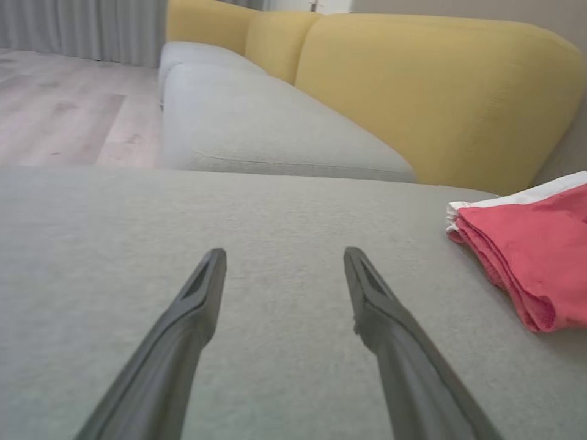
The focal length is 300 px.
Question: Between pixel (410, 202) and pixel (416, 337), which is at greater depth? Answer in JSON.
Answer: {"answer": "pixel (410, 202)"}

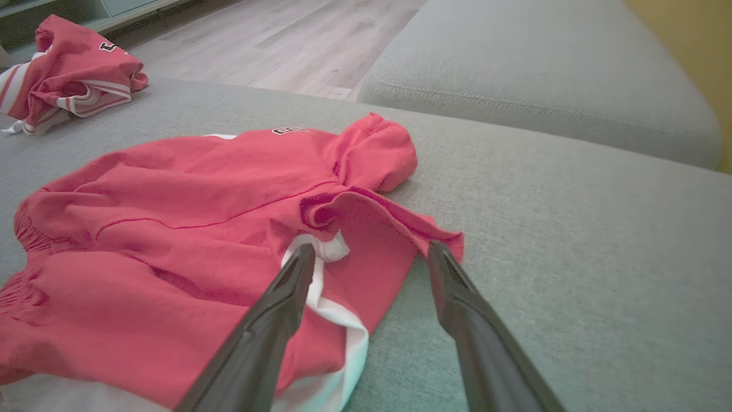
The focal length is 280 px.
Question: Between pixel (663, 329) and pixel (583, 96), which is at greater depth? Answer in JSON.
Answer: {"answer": "pixel (583, 96)"}

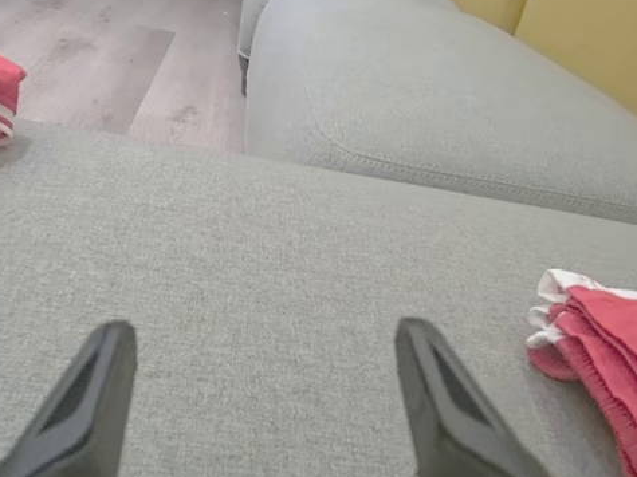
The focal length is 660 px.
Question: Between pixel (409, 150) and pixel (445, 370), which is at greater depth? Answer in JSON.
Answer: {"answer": "pixel (409, 150)"}

